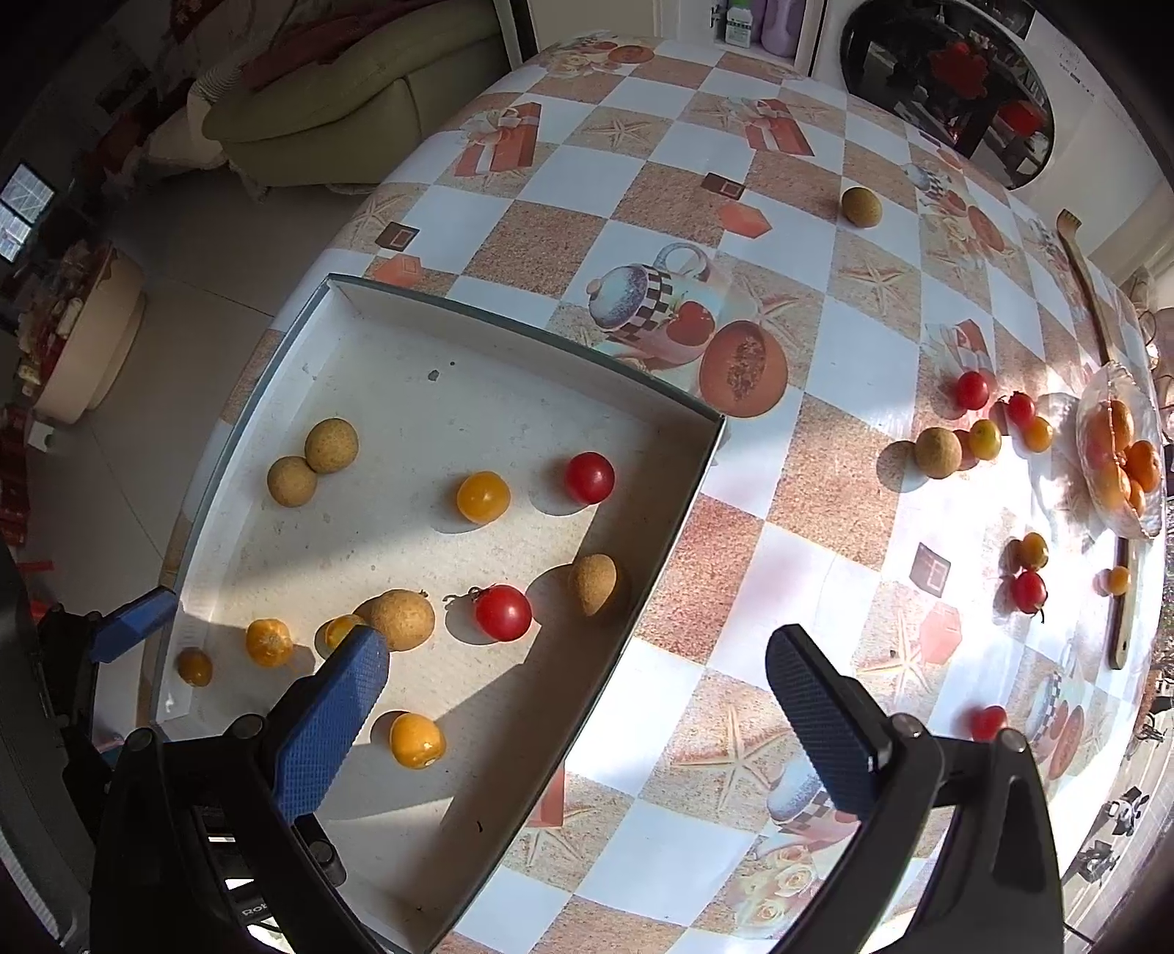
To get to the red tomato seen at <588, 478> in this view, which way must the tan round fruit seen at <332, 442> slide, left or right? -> right
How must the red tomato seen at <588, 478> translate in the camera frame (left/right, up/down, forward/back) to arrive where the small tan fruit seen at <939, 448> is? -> right by 15.9 cm / up by 1.5 cm / back by 1.8 cm
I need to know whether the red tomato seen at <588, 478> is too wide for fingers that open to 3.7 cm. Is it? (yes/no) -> no
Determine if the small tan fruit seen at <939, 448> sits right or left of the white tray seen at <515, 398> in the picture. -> right
